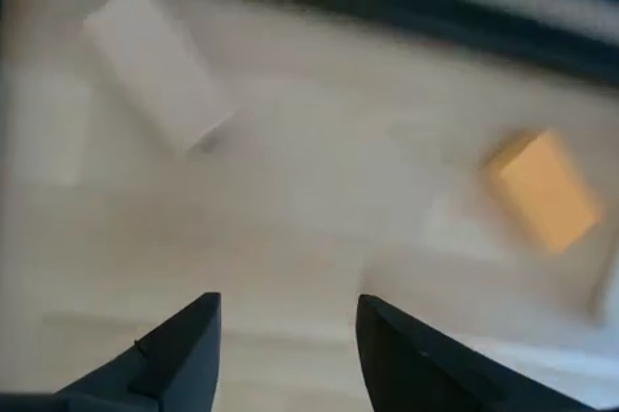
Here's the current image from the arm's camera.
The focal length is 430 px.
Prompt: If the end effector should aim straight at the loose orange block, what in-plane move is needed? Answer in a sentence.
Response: Correction is 15.0 centimetres right and 0.2 centimetres up.

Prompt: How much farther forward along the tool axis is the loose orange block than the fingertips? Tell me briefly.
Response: Still 12.9 centimetres.

